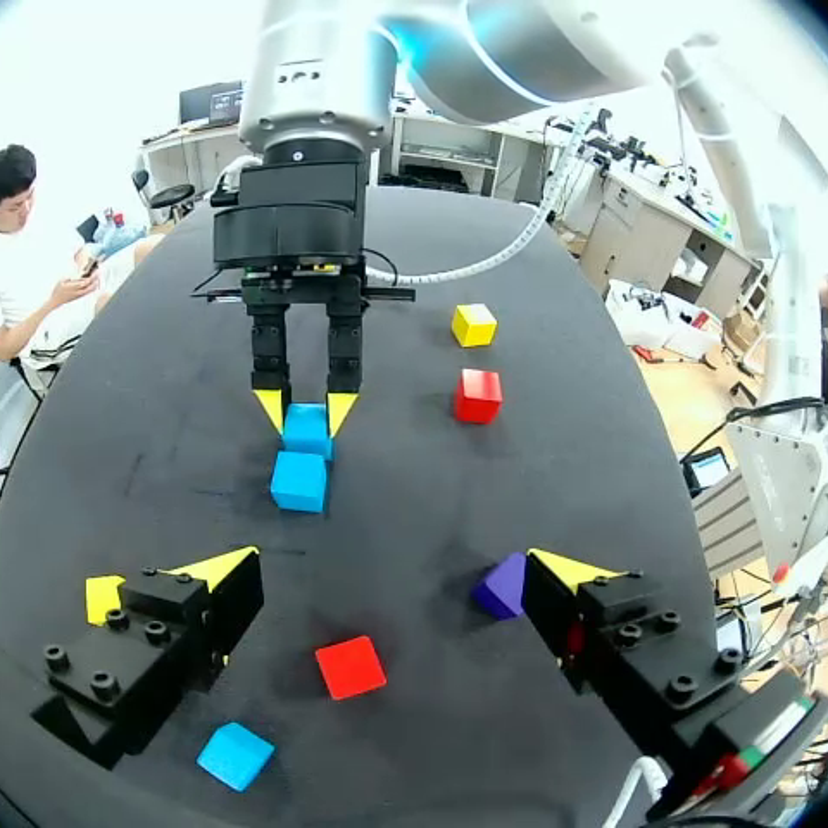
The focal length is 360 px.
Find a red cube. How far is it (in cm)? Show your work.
Location: (480, 387)
Edge pixels: (475, 421), (482, 371)
Apparent span = √((482 − 475)² + (421 − 371)²) = 50 px
Physical span ≈ 4.0 cm
Depth = focal length × physical span / apparent span = 360 × 4.0 / 50 = 28.8 cm
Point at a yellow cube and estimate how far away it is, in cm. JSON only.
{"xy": [471, 326], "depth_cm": 32.0}
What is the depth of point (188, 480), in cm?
24.1
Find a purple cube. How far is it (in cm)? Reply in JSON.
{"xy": [499, 590], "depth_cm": 18.5}
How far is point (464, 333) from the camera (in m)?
0.330
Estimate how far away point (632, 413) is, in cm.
31.2
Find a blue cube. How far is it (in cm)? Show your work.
Location: (299, 482)
Edge pixels: (296, 509), (302, 454)
Apparent span = √((302 − 296)² + (509 − 454)²) = 55 px
Physical span ≈ 3.5 cm
Depth = focal length × physical span / apparent span = 360 × 3.5 / 55 = 22.9 cm
